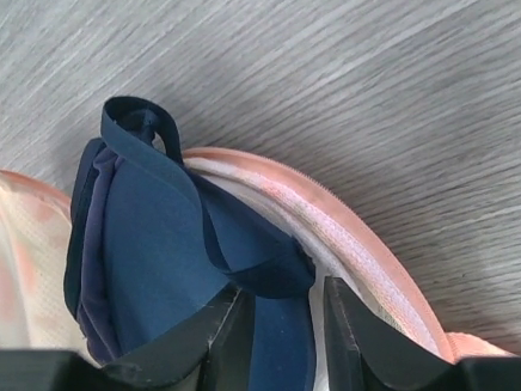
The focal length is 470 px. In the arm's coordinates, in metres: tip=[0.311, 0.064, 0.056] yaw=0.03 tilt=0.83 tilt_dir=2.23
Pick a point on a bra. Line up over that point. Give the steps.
Bra: pixel (139, 242)
Going straight down, the gripper lands at: (287, 285)
Error right in the image ≈ -0.068 m
Error up in the image ≈ 0.004 m
Image right, in the arm's axes = (cos(yaw), sin(yaw)) = (cos(0.03), sin(0.03)) = (1.000, 0.030)
Image up, in the arm's axes = (-sin(yaw), cos(yaw)) = (-0.030, 1.000)
Move = error right × image right + error up × image up = -0.068 × (1.000, 0.030) + 0.004 × (-0.030, 1.000) = (-0.068, 0.002) m
Target = tip + move = (0.311, 0.064) + (-0.068, 0.002) = (0.243, 0.066) m
Length of the move = √((-0.068)² + 0.002²) = 0.068 m
Lined up to begin with (within 0.02 m)? 0.068 ≥ 0.02, so no
